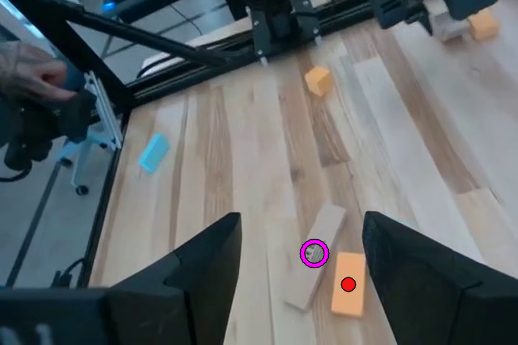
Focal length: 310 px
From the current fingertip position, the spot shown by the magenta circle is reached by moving 0.034 m to the right, 0.150 m down and 0.200 m forward.
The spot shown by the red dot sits 0.238 m from the gripper's fingertips.
